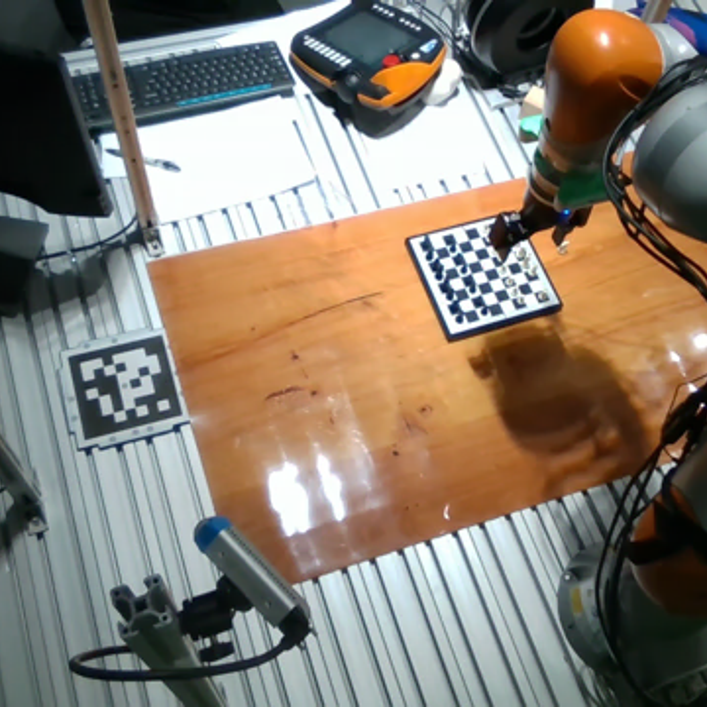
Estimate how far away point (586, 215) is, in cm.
127.8
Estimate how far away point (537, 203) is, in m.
1.20
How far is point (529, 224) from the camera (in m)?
1.25
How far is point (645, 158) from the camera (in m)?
0.88
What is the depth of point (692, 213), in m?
0.84
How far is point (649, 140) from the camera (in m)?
0.88
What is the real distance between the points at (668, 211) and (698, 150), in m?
0.06
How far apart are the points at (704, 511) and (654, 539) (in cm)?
7.1
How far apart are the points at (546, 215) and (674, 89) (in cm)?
25.0
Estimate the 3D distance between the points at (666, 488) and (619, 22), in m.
0.50
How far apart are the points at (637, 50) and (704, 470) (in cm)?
44.7
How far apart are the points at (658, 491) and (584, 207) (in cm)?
46.6
